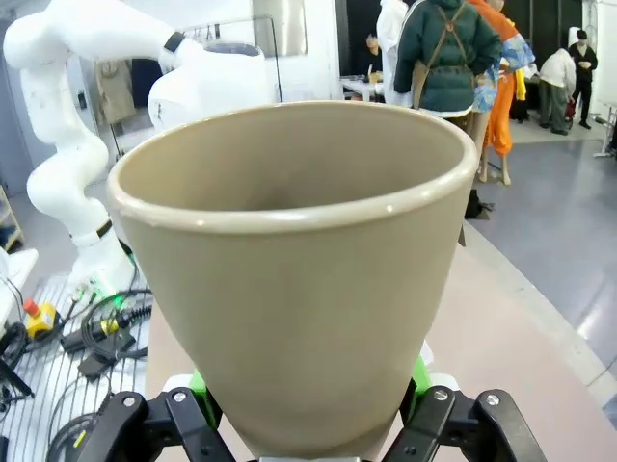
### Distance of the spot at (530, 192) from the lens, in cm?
~239.7 cm.

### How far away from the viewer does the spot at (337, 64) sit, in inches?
~139.6 in.

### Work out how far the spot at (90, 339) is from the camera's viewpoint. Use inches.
~25.2 in.

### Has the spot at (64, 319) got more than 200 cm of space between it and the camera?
No.

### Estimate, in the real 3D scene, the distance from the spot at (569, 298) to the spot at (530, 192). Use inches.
~46.8 in.

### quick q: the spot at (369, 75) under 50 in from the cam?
No.

